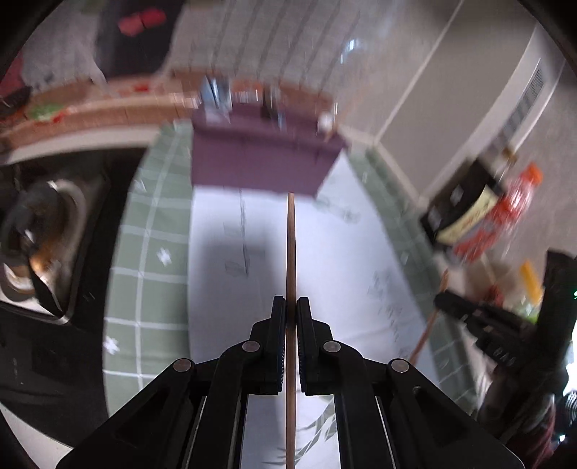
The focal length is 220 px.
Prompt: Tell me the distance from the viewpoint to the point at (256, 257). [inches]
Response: 9.6 inches.

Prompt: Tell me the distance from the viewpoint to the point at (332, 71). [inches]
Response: 12.4 inches.

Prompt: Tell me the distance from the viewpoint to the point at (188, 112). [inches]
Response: 12.7 inches.

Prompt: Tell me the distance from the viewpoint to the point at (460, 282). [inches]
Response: 14.7 inches.

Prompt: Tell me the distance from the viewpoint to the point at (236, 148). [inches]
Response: 9.1 inches.

